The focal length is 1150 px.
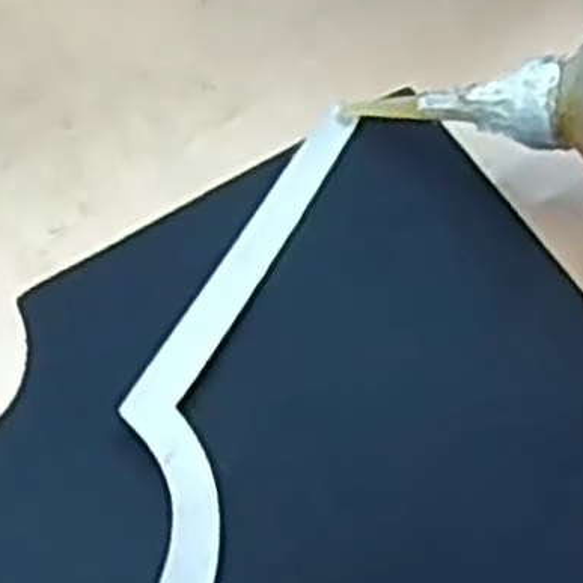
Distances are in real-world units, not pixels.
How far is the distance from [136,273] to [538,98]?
5.78 inches

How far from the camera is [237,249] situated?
1.323 ft

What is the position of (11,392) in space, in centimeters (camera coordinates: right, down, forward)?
(-9.4, 3.4, 38.2)

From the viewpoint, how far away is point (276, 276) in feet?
1.303

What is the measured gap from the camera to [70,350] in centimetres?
38.6

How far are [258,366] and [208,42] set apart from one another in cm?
14.8

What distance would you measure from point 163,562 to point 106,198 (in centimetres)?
13.7

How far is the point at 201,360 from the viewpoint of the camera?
380 millimetres

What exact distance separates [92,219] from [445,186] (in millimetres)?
128

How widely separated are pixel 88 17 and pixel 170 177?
0.274ft

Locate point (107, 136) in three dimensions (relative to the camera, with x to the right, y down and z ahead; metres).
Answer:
(-0.070, -0.059, 0.431)

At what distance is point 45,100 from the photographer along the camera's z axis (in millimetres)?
437

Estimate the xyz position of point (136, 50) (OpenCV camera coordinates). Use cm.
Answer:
(-6.2, -9.6, 45.0)

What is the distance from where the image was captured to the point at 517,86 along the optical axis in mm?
384

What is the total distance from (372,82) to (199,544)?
7.68 inches

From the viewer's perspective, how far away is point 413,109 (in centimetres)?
41.8

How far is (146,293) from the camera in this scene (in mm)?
395

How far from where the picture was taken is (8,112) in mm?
433
